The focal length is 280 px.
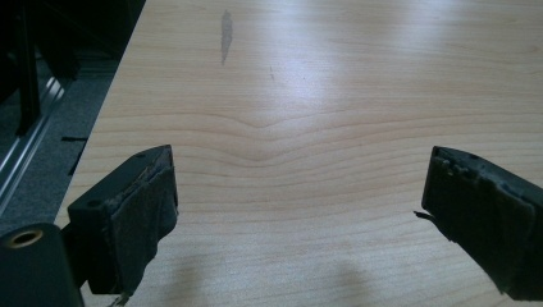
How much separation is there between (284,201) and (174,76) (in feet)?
0.386

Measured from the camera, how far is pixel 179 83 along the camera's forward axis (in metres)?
0.183

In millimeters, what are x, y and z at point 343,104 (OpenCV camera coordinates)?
(48, -33, 185)

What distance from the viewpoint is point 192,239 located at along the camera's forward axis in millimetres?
117

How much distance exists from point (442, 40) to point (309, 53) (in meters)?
0.142

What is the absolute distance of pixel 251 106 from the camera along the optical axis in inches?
6.89

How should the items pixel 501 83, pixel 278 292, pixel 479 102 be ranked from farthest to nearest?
1. pixel 501 83
2. pixel 479 102
3. pixel 278 292

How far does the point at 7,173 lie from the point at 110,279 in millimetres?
1119

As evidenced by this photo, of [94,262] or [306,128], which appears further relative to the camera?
[306,128]

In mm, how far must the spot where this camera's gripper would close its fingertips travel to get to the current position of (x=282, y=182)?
28

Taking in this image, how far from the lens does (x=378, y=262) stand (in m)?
0.118

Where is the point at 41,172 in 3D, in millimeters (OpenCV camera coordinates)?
(-749, 60, 898)

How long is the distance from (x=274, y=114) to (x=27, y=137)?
1.131 m

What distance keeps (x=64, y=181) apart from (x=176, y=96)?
3.084 ft

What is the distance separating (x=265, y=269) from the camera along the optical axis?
0.112 metres

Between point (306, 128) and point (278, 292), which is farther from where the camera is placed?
point (306, 128)

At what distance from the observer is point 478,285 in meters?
0.116

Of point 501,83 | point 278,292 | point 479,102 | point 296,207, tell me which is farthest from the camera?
point 501,83

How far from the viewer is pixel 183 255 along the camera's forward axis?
0.112m

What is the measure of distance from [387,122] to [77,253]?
17.1cm

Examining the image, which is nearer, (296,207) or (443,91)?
(296,207)

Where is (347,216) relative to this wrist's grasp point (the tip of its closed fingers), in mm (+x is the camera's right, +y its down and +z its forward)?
(26, 22, 18)

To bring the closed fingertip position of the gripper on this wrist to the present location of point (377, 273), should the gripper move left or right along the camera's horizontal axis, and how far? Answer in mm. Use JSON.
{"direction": "right", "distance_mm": 34}

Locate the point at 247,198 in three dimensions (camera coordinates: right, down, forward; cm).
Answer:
(-1.1, 2.1, 13.2)

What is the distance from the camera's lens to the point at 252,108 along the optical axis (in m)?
0.174

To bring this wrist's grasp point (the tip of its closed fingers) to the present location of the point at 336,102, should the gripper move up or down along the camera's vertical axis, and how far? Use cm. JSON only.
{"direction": "up", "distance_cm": 4.1}

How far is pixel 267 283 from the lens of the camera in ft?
0.357
